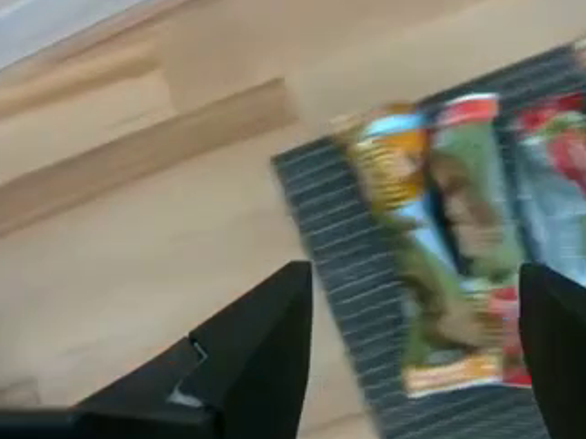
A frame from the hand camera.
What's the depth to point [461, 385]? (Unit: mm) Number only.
262
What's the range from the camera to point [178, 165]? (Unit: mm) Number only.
290
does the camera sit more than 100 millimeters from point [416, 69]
yes
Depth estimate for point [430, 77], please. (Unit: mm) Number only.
265
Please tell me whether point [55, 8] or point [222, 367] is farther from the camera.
point [55, 8]
